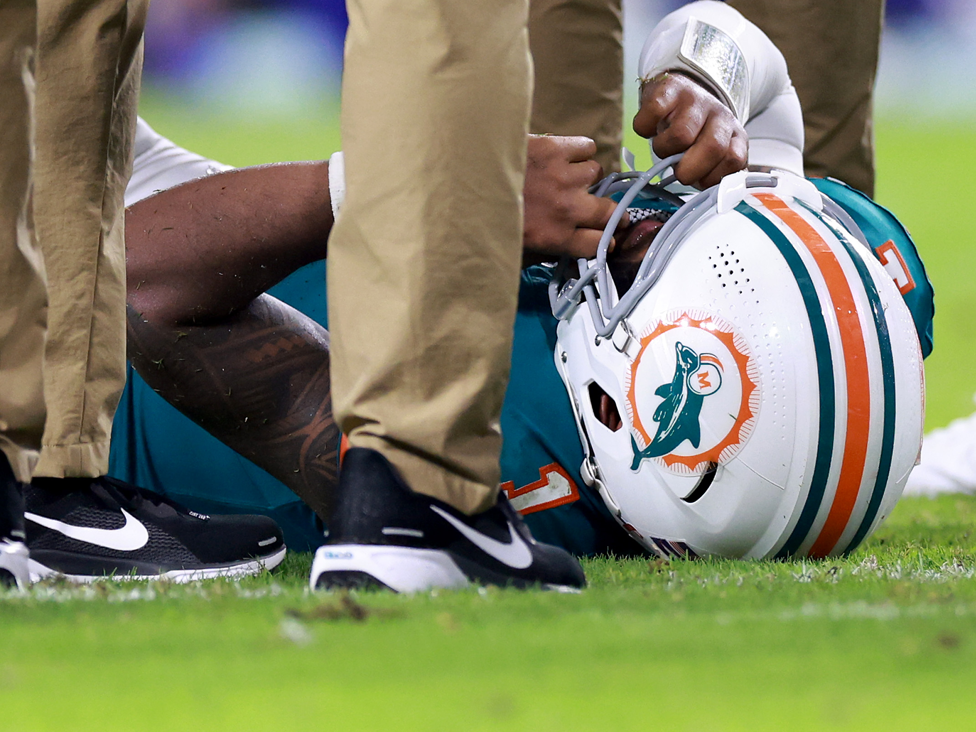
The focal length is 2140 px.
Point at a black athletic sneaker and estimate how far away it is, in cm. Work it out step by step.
Pixel: (427, 538)
Edges: (332, 519), (580, 571)
Size in pixels = √((580 - 332)² + (571 - 519)²) = 253 px
Actual size ≈ 17.3 cm
Distance = focal length × actual size / size in pixels = 2140 × 17.3 / 253 = 146.3 cm
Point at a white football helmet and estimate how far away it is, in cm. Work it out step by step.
Pixel: (741, 373)
Edges: (668, 160), (812, 556)
Size in pixels = √((812 - 668)² + (556 - 160)²) = 421 px
Actual size ≈ 33.6 cm
Distance = focal length × actual size / size in pixels = 2140 × 33.6 / 421 = 170.8 cm
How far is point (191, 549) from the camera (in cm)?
170.4
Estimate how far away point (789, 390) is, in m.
1.668
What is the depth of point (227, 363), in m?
1.914
